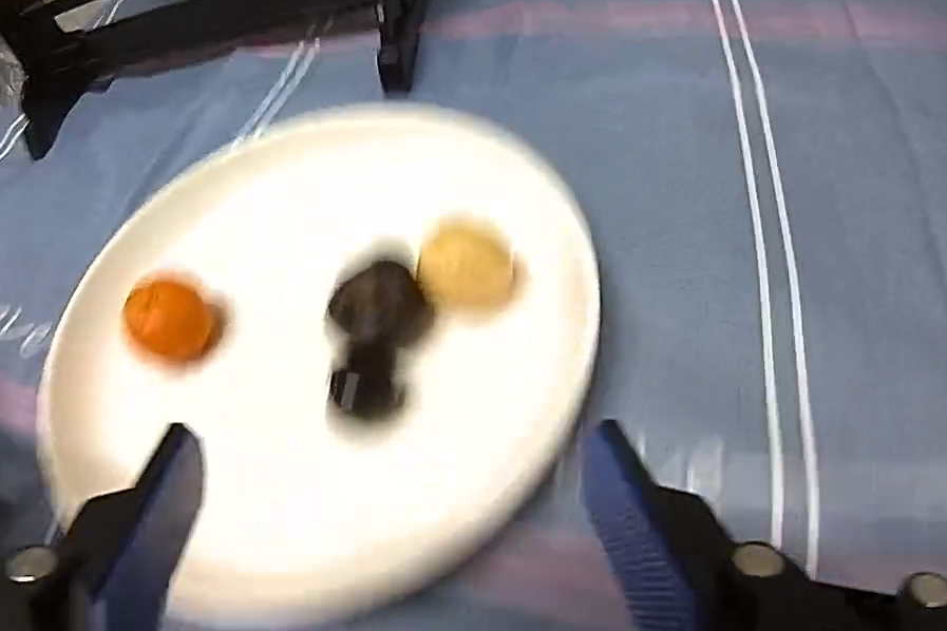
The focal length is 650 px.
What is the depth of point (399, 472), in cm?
23.7
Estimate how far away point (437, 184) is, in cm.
31.6
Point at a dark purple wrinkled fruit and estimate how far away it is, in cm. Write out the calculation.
Position in the image: (379, 302)
Endpoints: (343, 332), (418, 286)
Apparent size = sqrt((418 - 343)^2 + (332 - 286)^2) = 88 px
True size: about 3.6 cm
Distance from the camera = focal length * true size / apparent size = 650 * 3.6 / 88 = 26.6 cm
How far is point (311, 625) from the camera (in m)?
0.210
